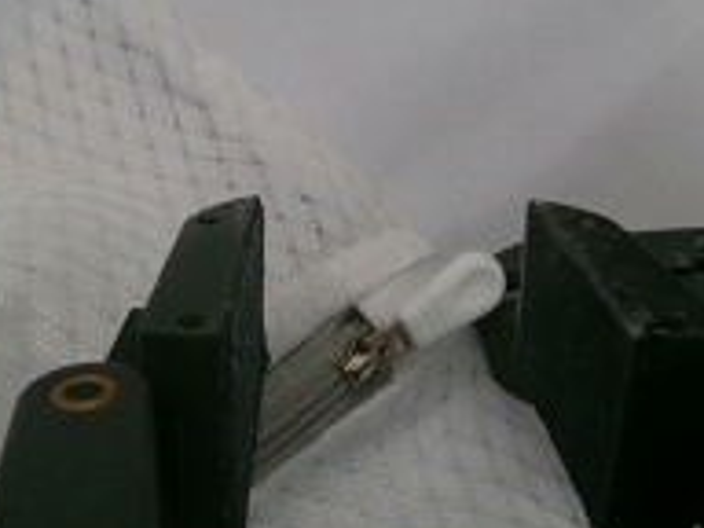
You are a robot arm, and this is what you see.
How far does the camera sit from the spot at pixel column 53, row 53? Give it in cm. 16cm, roughly.
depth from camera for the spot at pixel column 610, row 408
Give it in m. Roughly 0.08m from the viewpoint.
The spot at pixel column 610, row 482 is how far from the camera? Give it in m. It's 0.08m away.
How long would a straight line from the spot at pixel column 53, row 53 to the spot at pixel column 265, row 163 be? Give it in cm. I'd say 5cm.
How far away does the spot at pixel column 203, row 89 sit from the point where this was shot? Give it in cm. Roughly 17cm from the viewpoint.
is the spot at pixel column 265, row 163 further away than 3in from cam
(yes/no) Yes.
